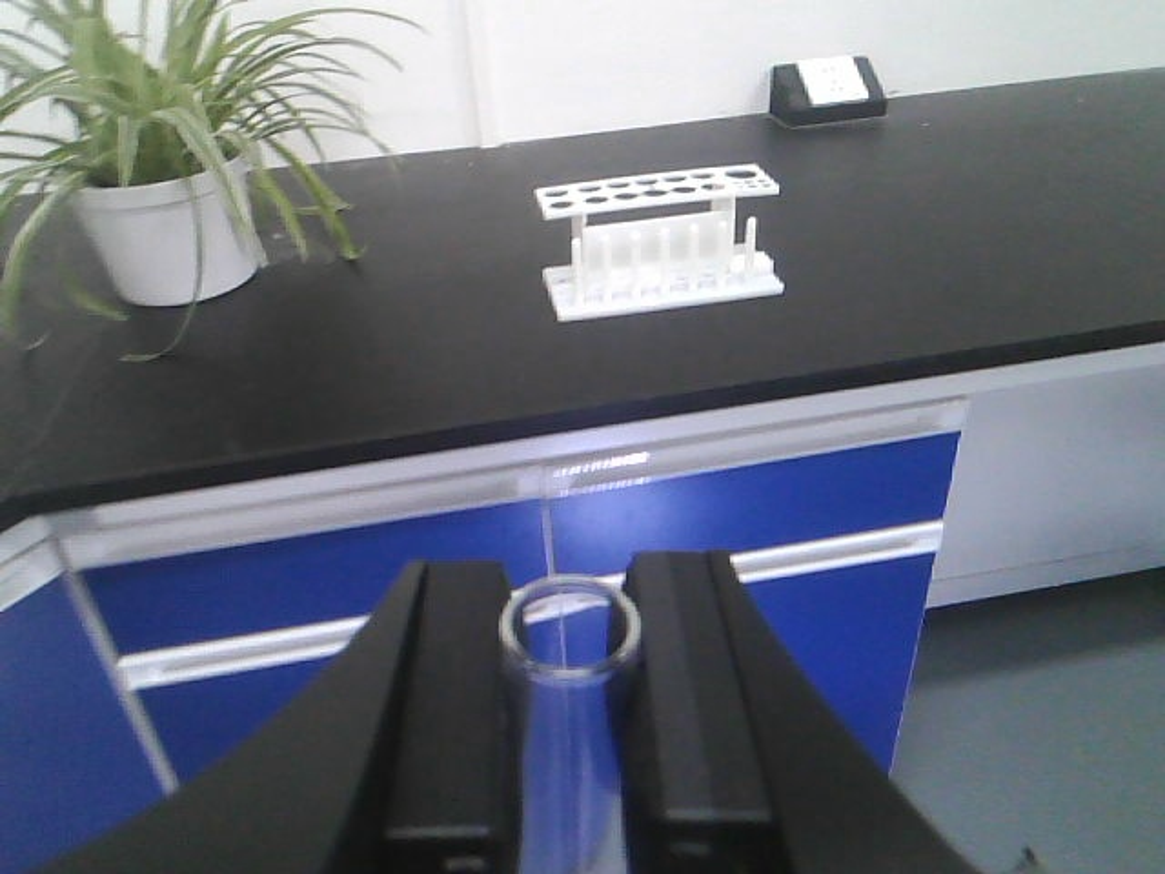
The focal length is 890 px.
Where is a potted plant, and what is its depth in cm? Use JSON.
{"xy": [184, 108], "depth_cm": 77.6}
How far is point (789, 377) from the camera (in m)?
0.720
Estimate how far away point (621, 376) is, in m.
0.734
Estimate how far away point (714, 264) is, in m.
0.846
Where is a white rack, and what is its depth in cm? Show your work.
Position in the image: (668, 263)
Edge pixels: (653, 173), (669, 306)
Apparent size = √((669 - 653)² + (306 - 173)²) = 134 px
True size ≈ 12.9 cm
Distance from the camera = focal length · true size / apparent size = 890 · 12.9 / 134 = 85.7 cm
